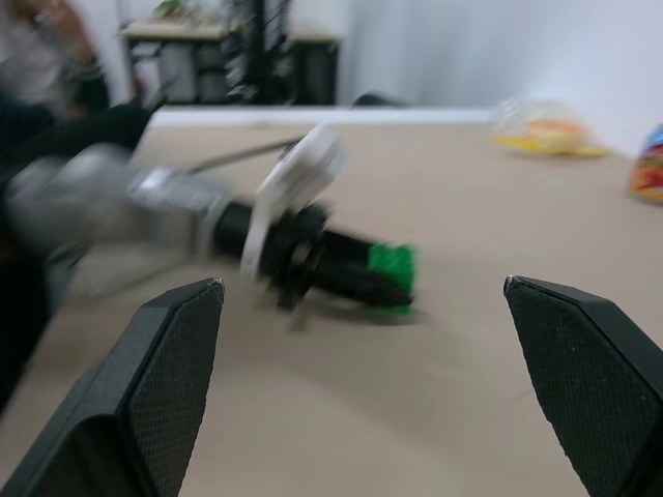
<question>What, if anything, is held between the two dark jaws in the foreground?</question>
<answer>Nothing; they are empty.</answer>
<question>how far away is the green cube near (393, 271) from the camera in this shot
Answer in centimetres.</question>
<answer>28.9</answer>
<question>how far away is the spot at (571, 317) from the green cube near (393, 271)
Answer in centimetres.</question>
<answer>21.3</answer>
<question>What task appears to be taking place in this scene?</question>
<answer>A robot arm appears to be reaching for or handling a small green object on the table.</answer>
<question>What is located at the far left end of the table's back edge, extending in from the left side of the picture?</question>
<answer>A grey and black robot arm.</answer>
